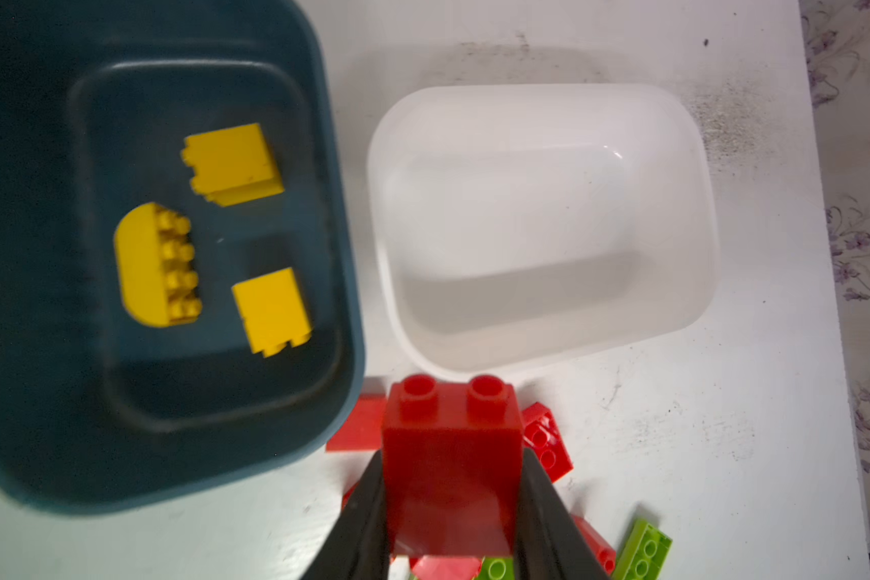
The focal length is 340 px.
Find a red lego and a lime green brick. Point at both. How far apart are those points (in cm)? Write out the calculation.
Red lego: pixel (453, 426), depth ≈ 7.5 cm
Lime green brick: pixel (646, 547), depth ≈ 29.1 cm
Difference in the image plane ≈ 24.9 cm
Depth difference = 29.1 - 7.5 = 21.6 cm
Total distance = √(difference in the image plane² + depth difference²) = √(24.9² + 21.6²) = 33.0 cm
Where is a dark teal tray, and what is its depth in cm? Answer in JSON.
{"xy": [124, 413], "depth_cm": 20.3}
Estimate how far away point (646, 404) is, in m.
0.30
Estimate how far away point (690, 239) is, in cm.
26.1
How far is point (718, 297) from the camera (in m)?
0.33
